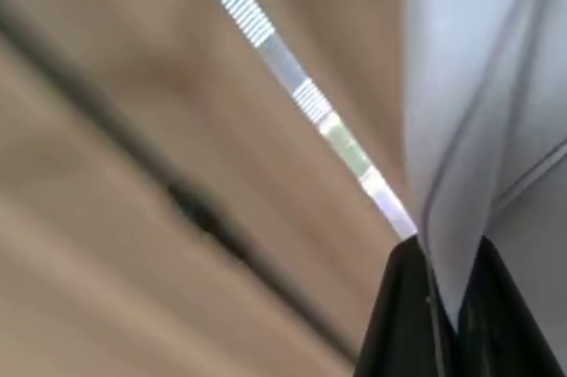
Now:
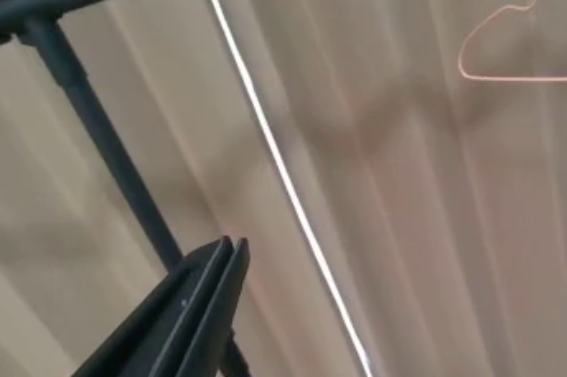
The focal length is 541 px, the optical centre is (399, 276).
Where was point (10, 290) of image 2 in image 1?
[21, 210]
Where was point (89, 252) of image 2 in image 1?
[79, 154]
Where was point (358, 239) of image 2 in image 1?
[362, 76]
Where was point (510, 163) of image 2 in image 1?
out of view
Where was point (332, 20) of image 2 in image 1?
out of view
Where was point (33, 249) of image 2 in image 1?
[24, 162]
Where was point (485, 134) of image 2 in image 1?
out of view
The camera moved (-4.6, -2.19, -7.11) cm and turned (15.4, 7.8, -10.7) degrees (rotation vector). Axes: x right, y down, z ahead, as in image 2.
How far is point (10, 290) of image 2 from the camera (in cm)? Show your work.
Same point in image 1: (21, 210)
Lens distortion: small
Corrected for the turn = (21, 210) rotated by (-15.4, -7.8, 10.7) degrees = (-86, 273)
Shift in x = -86 − 10 = -96 px
Pixels from centre = -86 − 399 = -485 px
Depth = (focal length × move right − pixels from centre × move ahead) / shift = (541 × (-4.6) − (-485) × (-7.11)) / (-96) = (-2488.6 − 3448.35) / (-96) = -5936.95 / (-96) = 61.8 cm
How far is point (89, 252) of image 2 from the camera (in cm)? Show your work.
Same point in image 1: (79, 154)
Lens distortion: small
Corrected for the turn = (79, 154) rotated by (-15.4, -7.8, 10.7) degrees = (3, 230)
Shift in x = 3 − 89 = -86 px
Pixels from centre = 3 − 399 = -396 px
Depth = (focal length × move right − pixels from centre × move ahead) / shift = (541 × (-4.6) − (-396) × (-7.11)) / (-86) = (-2488.6 − 2815.56) / (-86) = -5304.16 / (-86) = 61.7 cm
